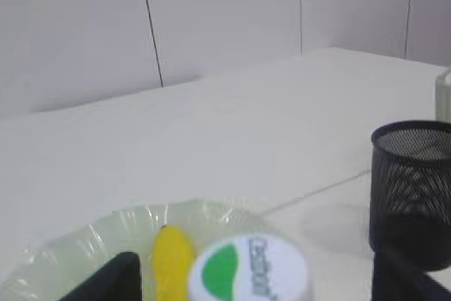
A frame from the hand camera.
Lining the jaws up with the white cap at <248, 278> requires a translation of 0.3 cm left and 1.1 cm up.
